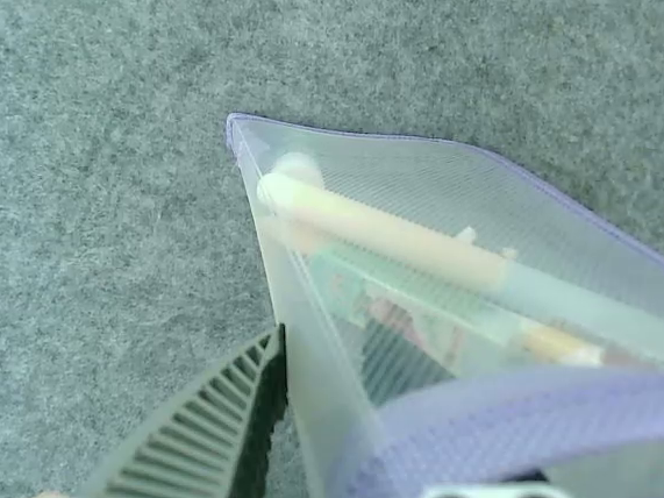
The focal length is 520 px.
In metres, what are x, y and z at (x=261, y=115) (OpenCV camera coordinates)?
(-0.034, -0.064, 0.254)

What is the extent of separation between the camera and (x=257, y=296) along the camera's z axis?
262 millimetres

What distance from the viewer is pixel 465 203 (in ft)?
0.805

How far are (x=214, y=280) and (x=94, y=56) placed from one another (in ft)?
0.373

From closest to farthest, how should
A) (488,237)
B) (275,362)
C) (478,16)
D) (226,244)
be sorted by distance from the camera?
(275,362)
(488,237)
(226,244)
(478,16)

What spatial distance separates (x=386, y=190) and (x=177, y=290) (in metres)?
0.110

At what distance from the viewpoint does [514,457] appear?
3.20 inches

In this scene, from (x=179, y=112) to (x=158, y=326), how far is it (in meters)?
0.101

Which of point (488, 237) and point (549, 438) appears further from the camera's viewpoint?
point (488, 237)

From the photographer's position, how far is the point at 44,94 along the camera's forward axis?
0.762 feet

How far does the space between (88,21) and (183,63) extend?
0.043 metres

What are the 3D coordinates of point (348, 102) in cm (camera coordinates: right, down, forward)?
(0.8, -7.3, 26.4)

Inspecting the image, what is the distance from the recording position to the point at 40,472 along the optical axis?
244 millimetres

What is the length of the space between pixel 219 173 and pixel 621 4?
9.47 inches

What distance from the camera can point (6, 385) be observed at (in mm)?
238

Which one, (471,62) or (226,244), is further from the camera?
(471,62)

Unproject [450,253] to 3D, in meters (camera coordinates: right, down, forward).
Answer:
(0.048, 0.002, 0.215)

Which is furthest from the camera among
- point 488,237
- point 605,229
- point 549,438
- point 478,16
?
point 605,229

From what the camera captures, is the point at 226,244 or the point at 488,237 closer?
the point at 488,237

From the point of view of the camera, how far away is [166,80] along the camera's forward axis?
0.243 m

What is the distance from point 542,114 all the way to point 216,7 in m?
0.178

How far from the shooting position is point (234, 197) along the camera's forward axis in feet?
0.836

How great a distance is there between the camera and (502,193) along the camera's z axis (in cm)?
26.2
